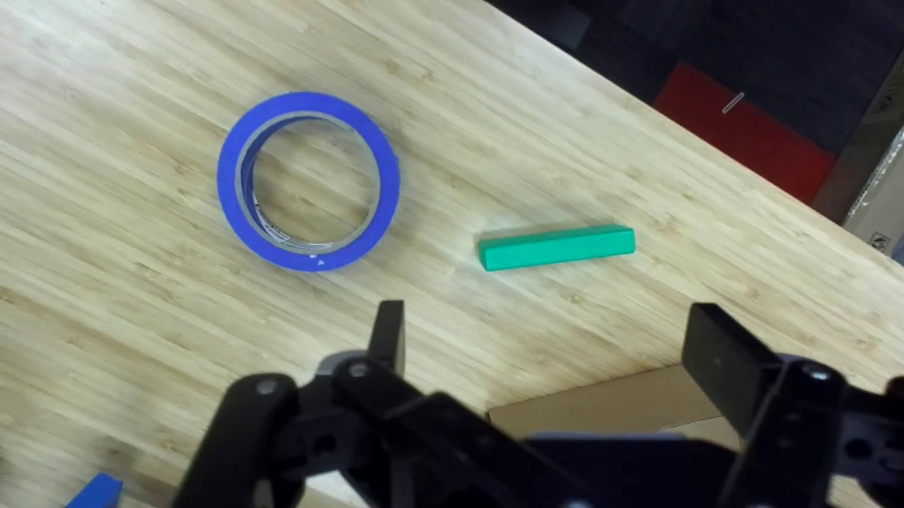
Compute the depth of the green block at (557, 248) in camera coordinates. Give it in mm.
Its depth is about 306 mm.
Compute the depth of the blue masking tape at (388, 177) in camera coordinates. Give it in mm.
Its depth is about 297 mm.
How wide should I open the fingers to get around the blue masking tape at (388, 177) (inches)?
Close to 4.0 in.
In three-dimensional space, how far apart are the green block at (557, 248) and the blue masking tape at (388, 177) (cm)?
The distance is about 10.7 cm.
